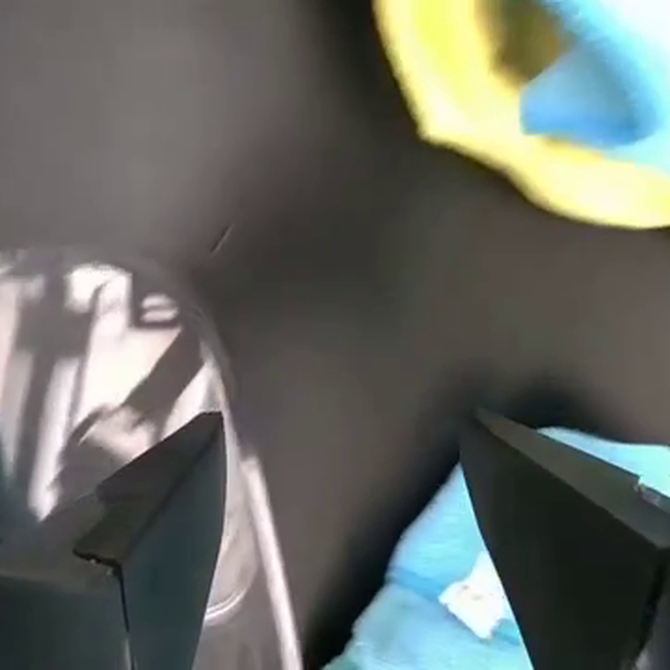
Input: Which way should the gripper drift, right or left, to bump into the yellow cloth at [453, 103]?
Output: Right.
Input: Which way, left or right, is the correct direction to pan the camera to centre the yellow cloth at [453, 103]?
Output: Right.
